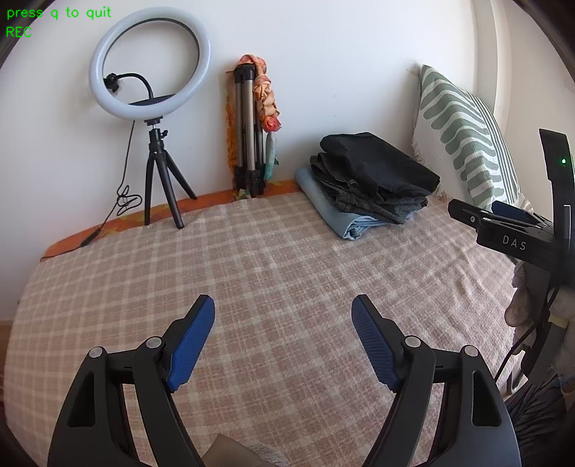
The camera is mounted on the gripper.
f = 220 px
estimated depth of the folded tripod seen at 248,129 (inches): 15.7
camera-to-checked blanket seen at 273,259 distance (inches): 13.5
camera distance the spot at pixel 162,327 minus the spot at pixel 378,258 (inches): -4.1
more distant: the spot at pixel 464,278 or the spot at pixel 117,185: spot at pixel 117,185
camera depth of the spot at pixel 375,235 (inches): 15.4
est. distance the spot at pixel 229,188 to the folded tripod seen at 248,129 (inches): 7.0
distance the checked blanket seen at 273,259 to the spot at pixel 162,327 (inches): 7.6
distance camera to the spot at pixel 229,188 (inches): 21.2
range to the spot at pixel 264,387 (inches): 7.6
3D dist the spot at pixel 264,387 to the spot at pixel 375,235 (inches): 12.6
